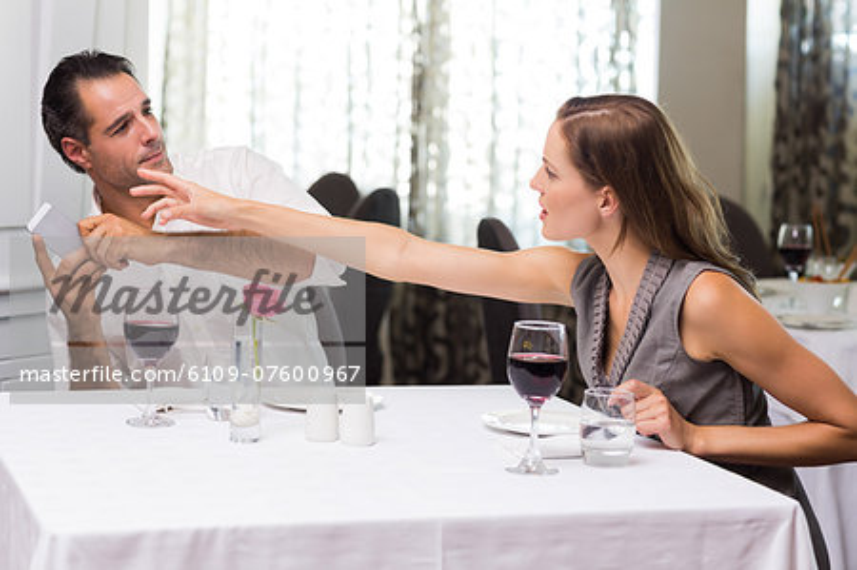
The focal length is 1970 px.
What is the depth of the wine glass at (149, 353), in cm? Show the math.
Edges: (150, 314), (150, 427)
Real span: about 15.8 cm
Span in pixels = 427 - 314 = 113 px
Depth = focal length * real span / span in pixels = 1970 * 15.8 / 113 = 275.5 cm
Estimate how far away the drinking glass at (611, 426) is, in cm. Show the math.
Edges: (608, 387), (608, 465)
Real span: about 10.2 cm
Span in pixels = 465 - 387 = 78 px
Depth = focal length * real span / span in pixels = 1970 * 10.2 / 78 = 257.6 cm
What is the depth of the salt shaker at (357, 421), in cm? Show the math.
Edges: (366, 396), (366, 446)
Real span: about 6.6 cm
Span in pixels = 446 - 396 = 50 px
Depth = focal length * real span / span in pixels = 1970 * 6.6 / 50 = 260.0 cm
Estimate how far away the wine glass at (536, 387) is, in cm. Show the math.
Edges: (537, 320), (537, 474)
Real span: about 19.8 cm
Span in pixels = 474 - 320 = 154 px
Depth = focal length * real span / span in pixels = 1970 * 19.8 / 154 = 253.3 cm
